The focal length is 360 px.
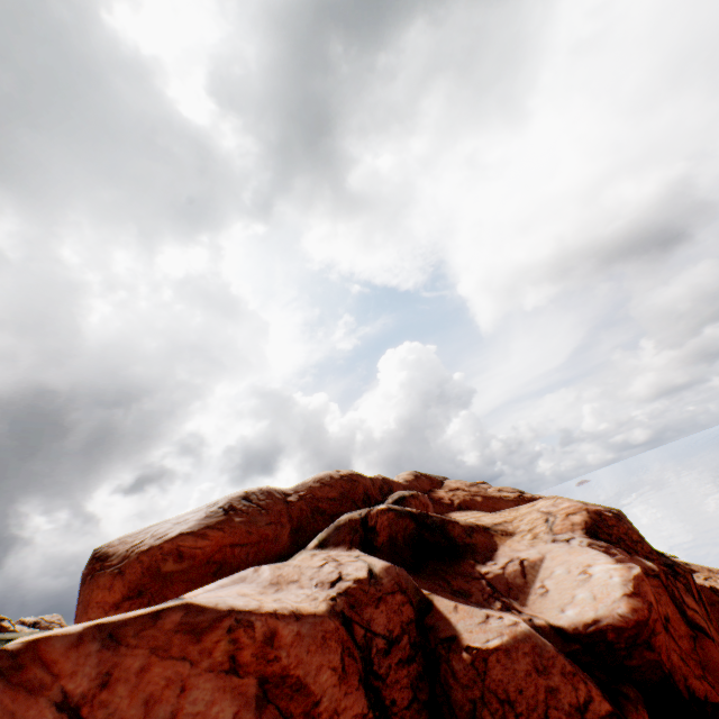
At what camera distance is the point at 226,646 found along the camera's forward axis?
11336 millimetres

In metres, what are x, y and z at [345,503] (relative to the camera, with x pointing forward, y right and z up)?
(27.34, -1.07, -10.98)

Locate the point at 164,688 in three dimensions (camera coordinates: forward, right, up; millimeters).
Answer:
(9969, -5405, -9112)

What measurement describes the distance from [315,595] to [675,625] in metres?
15.9

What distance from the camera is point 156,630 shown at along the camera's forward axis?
427 inches

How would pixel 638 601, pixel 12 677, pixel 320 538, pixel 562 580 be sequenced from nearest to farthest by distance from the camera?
pixel 12 677 → pixel 638 601 → pixel 562 580 → pixel 320 538

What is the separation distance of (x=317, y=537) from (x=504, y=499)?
2333 cm

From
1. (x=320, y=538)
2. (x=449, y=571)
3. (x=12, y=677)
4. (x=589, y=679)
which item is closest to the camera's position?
(x=12, y=677)

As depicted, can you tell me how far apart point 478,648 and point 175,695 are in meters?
10.1

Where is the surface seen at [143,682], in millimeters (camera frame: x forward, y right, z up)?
(9805, -5898, -8809)

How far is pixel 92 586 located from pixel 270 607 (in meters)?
14.4

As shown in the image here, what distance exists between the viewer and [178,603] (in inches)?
463

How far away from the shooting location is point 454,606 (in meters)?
15.4

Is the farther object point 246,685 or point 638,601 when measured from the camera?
point 638,601

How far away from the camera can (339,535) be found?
2155 cm

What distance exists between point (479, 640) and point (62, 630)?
1357 centimetres

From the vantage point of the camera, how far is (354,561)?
17.9m

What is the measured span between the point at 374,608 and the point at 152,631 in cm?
833

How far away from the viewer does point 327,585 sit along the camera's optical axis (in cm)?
1561

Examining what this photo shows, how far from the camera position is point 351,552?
20031 mm

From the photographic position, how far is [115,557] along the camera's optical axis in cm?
2114

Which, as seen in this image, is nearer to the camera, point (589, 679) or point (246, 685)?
point (246, 685)

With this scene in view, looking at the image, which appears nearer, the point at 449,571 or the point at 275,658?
the point at 275,658
